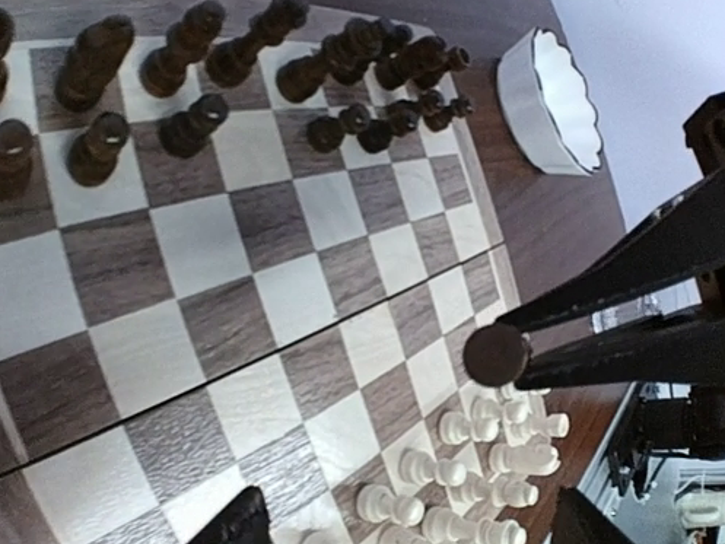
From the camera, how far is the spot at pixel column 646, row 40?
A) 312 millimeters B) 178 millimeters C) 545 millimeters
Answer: C
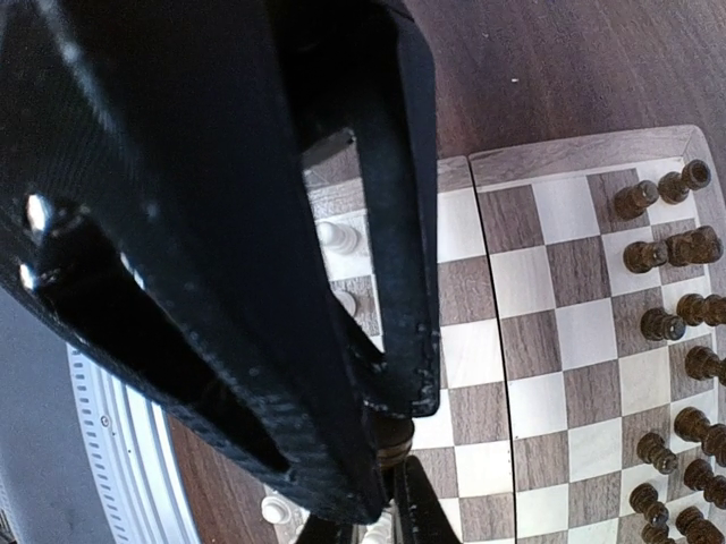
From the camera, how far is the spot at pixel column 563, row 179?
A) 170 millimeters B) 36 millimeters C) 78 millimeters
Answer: A
